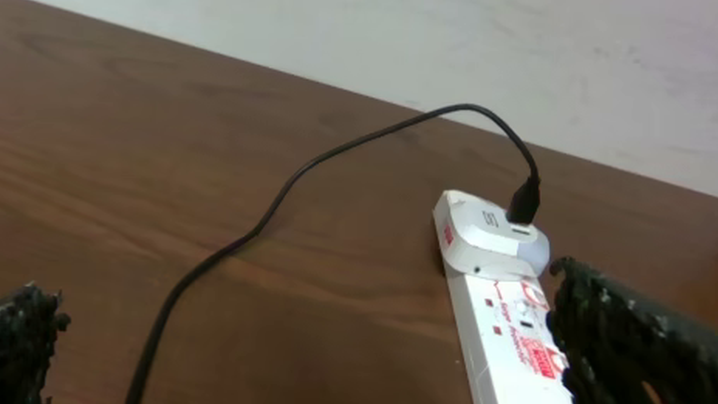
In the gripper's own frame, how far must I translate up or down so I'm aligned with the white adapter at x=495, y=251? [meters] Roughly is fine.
0.13 m down.

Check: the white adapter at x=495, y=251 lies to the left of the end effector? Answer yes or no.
No.

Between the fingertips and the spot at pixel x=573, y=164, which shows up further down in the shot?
The fingertips.

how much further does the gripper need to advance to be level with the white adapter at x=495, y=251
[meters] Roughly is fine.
0.20 m.

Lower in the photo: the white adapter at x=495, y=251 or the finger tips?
The finger tips.

